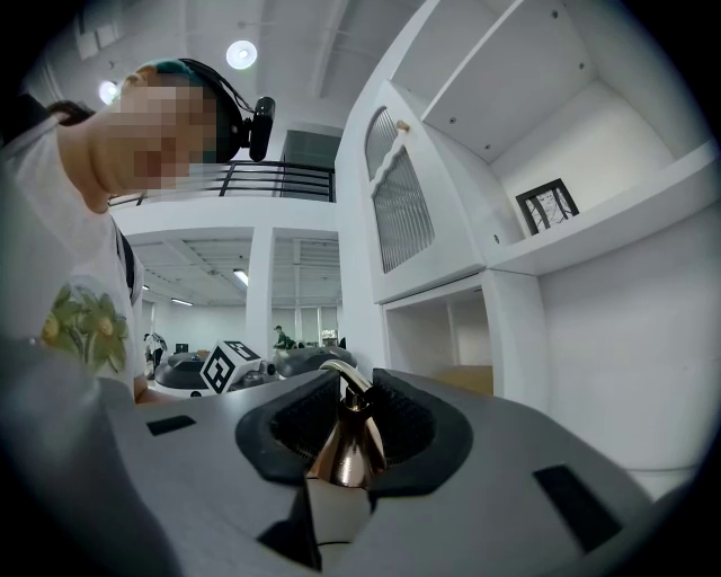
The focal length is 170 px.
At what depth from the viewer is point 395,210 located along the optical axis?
1.166ft

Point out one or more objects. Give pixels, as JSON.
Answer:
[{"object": "gold cone", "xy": [347, 445]}]

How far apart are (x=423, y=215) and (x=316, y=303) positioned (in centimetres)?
474.8

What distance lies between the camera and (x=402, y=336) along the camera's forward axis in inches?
16.54

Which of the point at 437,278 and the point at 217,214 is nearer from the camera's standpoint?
the point at 437,278

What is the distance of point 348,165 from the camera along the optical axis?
164.5cm

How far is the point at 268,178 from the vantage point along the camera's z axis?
202.9cm

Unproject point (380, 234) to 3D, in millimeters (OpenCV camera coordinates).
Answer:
(50, -133, 428)

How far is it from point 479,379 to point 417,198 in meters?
0.391

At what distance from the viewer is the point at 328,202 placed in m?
2.040

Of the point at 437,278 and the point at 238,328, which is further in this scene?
the point at 238,328

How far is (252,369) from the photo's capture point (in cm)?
20.7

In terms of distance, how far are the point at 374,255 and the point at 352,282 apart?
3.615 ft

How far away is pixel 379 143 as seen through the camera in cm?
41.2

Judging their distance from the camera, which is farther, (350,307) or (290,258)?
(290,258)

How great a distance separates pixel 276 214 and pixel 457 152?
1.988 m

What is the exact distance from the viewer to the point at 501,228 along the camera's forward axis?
0.236 meters

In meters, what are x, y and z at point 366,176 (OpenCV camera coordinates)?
(0.019, -0.357, 0.497)
